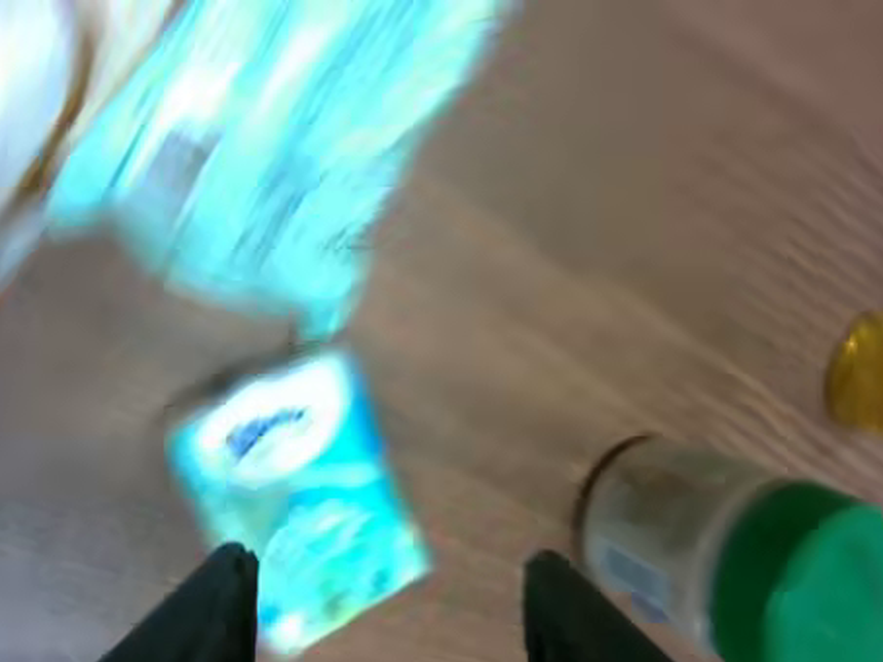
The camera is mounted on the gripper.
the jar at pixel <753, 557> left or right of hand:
Right
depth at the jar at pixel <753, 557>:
18 cm
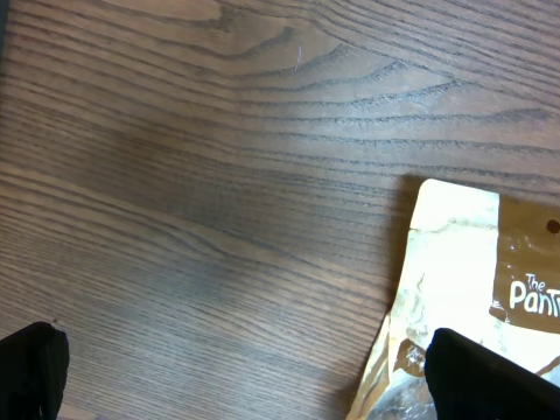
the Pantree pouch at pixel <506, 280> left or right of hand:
Right
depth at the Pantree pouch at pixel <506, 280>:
19 cm
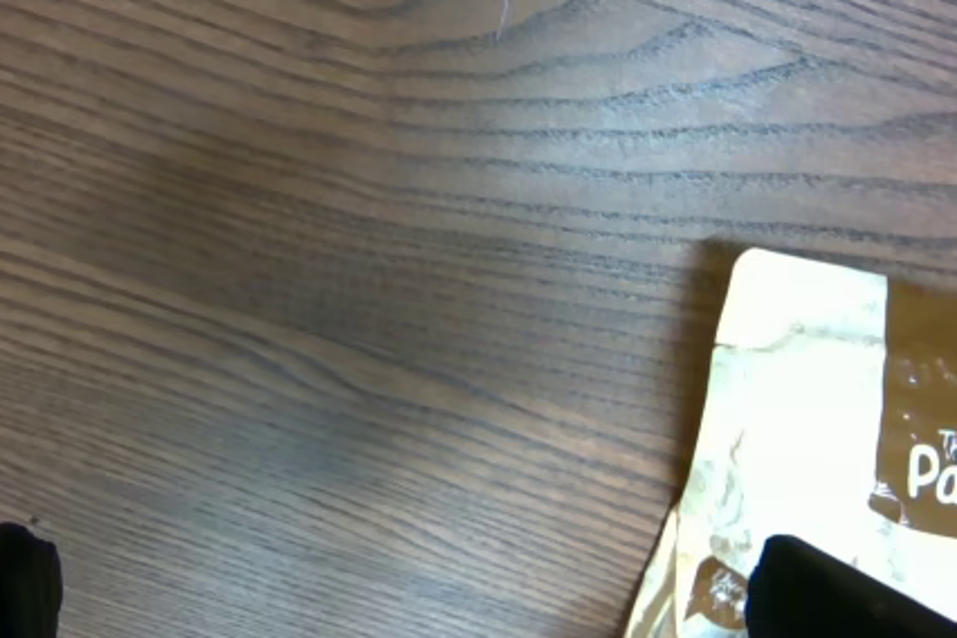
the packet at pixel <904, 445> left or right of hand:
Right
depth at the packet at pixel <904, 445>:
19 cm
